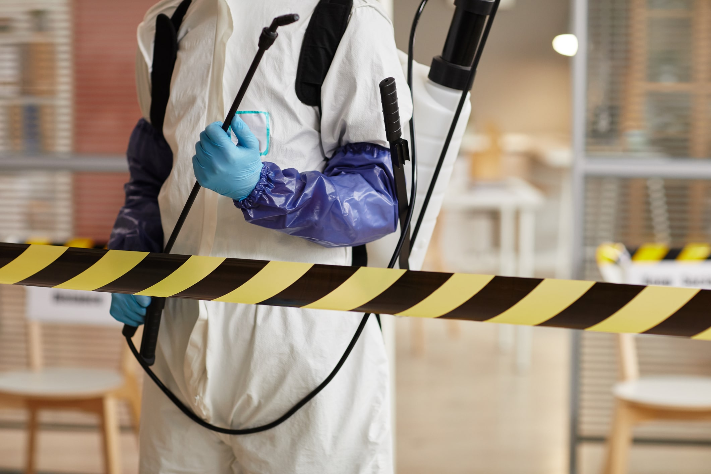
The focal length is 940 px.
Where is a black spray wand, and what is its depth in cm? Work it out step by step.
Position in the image: (176, 229)
Edge pixels: (142, 354), (279, 16)
Size in pixels = √((279 − 142)² + (354 − 16)²) = 365 px
Actual size ≈ 70.8 cm
Depth = focal length × actual size / size in pixels = 940 × 70.8 / 365 = 182.3 cm
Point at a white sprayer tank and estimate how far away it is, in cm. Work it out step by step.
Position in the image: (427, 158)
Edge pixels: (410, 267), (440, 85)
Size in pixels = √((440 − 410)² + (267 − 85)²) = 184 px
Actual size ≈ 36.8 cm
Depth = focal length × actual size / size in pixels = 940 × 36.8 / 184 = 188.0 cm
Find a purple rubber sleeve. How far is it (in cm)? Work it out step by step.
Position in the image: (328, 198)
Edge pixels: (237, 206), (394, 191)
Size in pixels = √((394 − 237)² + (206 − 191)²) = 158 px
Actual size ≈ 27.9 cm
Depth = focal length × actual size / size in pixels = 940 × 27.9 / 158 = 166.0 cm
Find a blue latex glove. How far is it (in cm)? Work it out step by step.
Position in the image: (227, 160)
Edge pixels: (220, 122), (236, 199)
Size in pixels = √((236 − 220)² + (199 − 122)²) = 79 px
Actual size ≈ 13.4 cm
Depth = focal length × actual size / size in pixels = 940 × 13.4 / 79 = 159.4 cm
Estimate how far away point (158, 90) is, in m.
1.88
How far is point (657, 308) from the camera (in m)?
1.58
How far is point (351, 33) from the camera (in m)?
1.74
